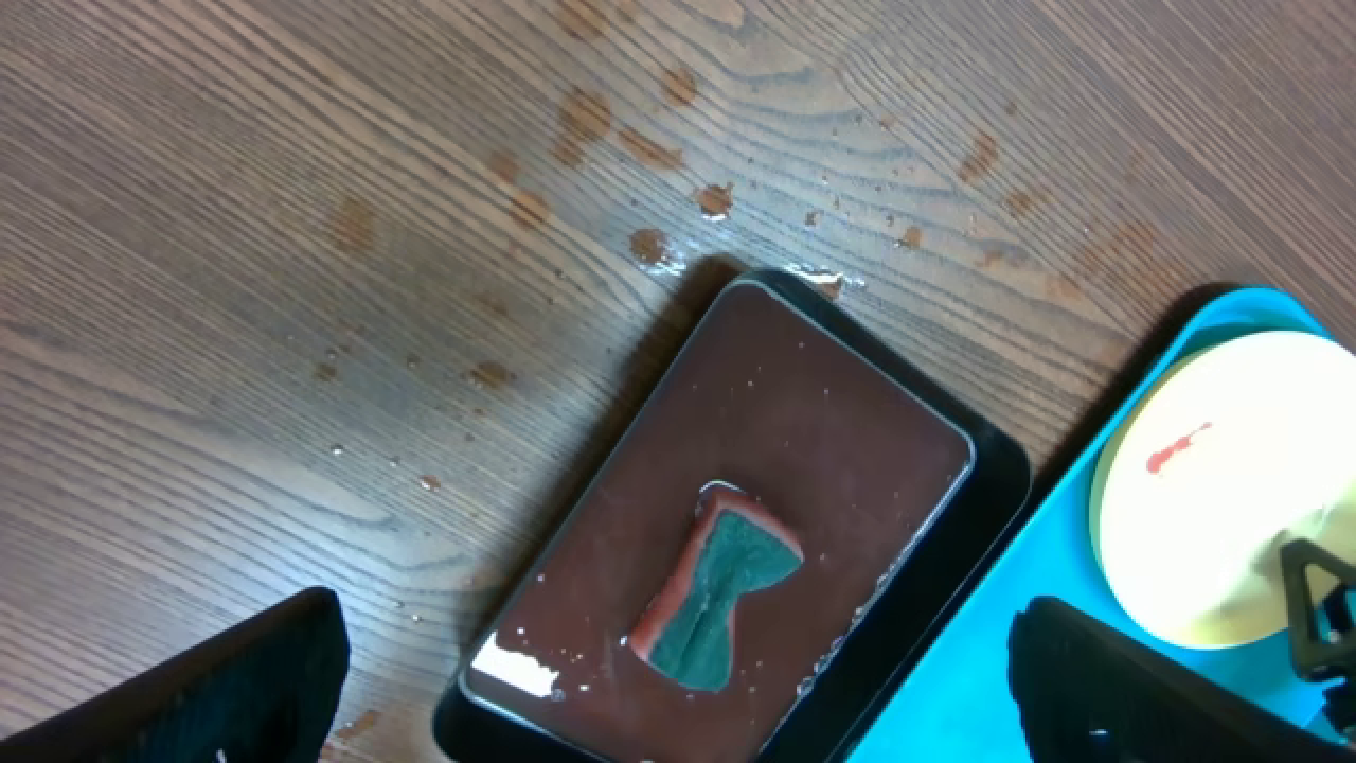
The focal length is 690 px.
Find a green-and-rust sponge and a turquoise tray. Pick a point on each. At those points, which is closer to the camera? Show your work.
Green-and-rust sponge: pixel (742, 552), depth: about 32.9 cm
Turquoise tray: pixel (948, 719), depth: about 40.3 cm
Compare the depths: 32.9 < 40.3
Answer: green-and-rust sponge
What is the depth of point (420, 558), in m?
0.332
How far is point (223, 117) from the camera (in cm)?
27.8
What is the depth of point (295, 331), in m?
0.301
